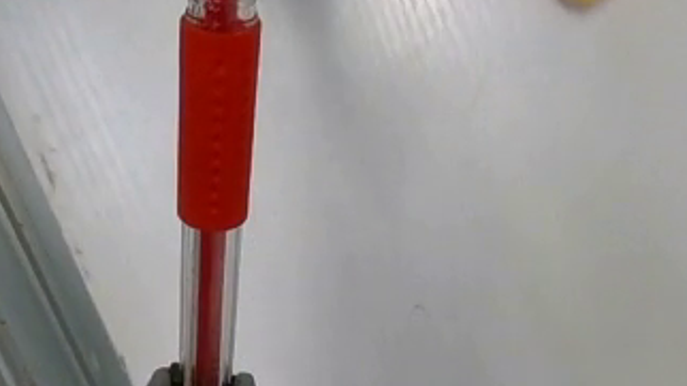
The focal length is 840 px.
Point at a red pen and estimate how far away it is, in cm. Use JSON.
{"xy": [222, 30], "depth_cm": 10.4}
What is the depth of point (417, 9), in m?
0.265
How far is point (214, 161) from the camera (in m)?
0.115
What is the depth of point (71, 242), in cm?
30.7
